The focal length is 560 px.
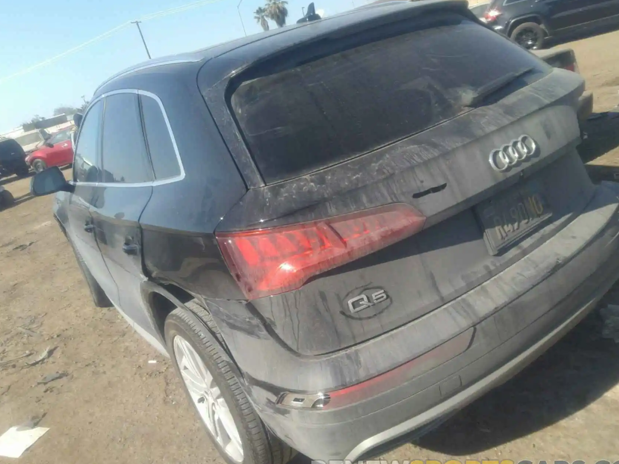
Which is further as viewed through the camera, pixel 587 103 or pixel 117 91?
pixel 587 103

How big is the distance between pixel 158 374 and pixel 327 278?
2.48 metres

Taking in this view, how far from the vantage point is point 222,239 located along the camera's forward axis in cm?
202

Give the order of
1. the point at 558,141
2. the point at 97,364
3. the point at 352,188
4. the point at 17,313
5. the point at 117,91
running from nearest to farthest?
the point at 352,188 < the point at 558,141 < the point at 117,91 < the point at 97,364 < the point at 17,313

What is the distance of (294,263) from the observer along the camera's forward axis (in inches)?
74.8

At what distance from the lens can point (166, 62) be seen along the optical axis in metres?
2.82

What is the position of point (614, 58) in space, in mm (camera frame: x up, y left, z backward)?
(3159, -5562, -10112)

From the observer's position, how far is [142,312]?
318cm

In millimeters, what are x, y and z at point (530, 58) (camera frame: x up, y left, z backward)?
(852, -1083, -2724)

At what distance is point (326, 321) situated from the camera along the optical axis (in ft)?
6.40

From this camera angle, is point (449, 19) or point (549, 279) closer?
point (549, 279)

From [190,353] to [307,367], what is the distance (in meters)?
0.97

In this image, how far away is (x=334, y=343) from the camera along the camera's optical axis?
1959mm

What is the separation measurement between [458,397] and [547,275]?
599 mm

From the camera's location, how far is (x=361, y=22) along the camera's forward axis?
245cm

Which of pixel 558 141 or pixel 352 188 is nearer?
pixel 352 188

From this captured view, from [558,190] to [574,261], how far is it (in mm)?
318

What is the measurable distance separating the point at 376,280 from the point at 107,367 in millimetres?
3013

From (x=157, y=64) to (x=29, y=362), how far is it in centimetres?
305

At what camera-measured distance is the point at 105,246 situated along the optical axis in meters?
3.36

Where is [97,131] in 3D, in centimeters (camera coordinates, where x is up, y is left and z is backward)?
(65, 137, -366)

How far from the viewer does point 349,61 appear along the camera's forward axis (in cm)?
233

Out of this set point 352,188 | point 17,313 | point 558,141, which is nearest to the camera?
point 352,188
